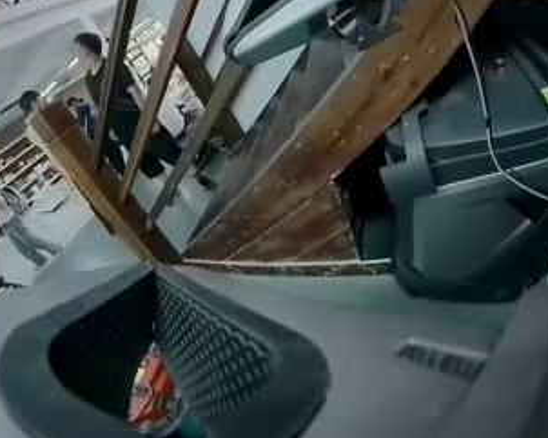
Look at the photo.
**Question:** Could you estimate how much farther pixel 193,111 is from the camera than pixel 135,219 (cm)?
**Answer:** 229

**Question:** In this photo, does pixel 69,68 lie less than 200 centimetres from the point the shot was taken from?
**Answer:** Nope

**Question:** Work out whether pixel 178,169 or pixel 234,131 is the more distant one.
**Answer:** pixel 234,131

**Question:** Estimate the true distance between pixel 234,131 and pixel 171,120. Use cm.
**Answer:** 148

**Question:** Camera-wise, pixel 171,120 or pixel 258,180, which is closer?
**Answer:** pixel 258,180

